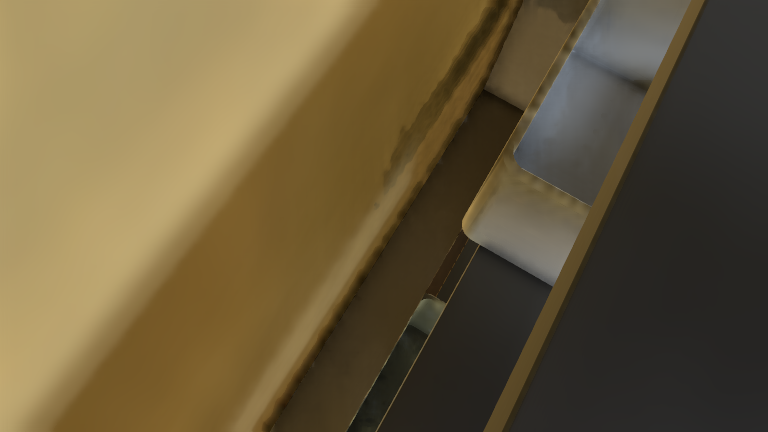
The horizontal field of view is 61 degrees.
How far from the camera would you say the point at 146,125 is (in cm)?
21.6

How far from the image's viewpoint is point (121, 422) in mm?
361

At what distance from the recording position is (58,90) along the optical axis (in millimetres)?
167

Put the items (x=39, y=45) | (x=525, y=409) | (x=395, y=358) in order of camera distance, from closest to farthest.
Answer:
(x=39, y=45)
(x=525, y=409)
(x=395, y=358)

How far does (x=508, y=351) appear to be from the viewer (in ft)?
2.88

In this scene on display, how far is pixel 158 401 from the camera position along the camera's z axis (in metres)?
0.41

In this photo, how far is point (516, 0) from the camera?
1.14 metres

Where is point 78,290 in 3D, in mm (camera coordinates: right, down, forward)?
(-110, 27, 234)

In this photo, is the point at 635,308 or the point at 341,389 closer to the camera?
the point at 635,308

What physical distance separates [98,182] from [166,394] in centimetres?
24.7

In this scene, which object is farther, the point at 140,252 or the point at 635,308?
the point at 140,252

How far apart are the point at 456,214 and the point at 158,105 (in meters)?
1.09

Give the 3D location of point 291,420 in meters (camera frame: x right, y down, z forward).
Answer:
(-0.157, 0.347, 1.095)

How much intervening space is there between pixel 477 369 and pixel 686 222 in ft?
2.16

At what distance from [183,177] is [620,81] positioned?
943mm

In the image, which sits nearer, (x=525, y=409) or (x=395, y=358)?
(x=525, y=409)

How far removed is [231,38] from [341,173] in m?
0.31

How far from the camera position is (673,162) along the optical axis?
0.804ft

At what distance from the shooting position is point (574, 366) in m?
0.21

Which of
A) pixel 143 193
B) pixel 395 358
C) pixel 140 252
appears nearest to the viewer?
pixel 143 193

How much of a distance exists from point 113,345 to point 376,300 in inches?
35.96

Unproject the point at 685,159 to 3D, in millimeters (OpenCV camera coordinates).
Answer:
(115, -22, 246)

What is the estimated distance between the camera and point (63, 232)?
20.4 cm
